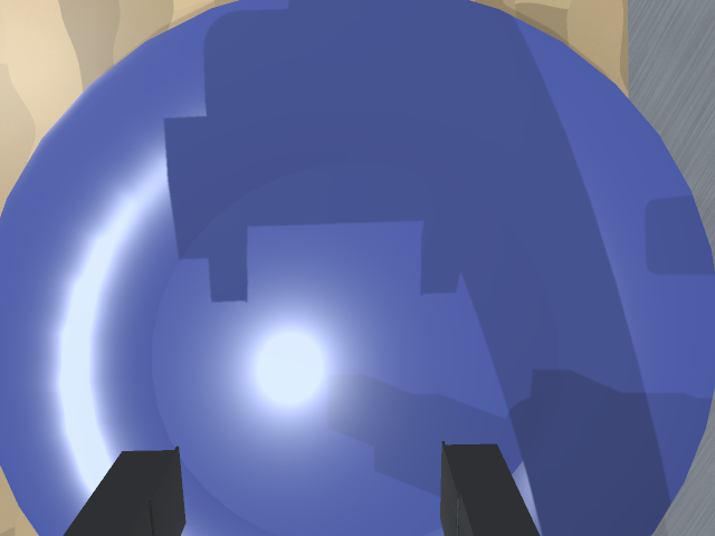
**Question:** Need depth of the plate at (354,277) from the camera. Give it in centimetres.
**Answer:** 21.6 cm.

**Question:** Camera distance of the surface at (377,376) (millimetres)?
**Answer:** 225 mm.

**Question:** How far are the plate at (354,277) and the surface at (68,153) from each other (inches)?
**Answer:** 4.1 in.

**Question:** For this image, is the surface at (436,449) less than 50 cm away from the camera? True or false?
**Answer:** True.

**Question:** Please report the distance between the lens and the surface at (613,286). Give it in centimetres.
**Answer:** 21.6 cm.

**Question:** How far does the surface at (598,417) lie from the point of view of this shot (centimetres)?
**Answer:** 22.7 cm.

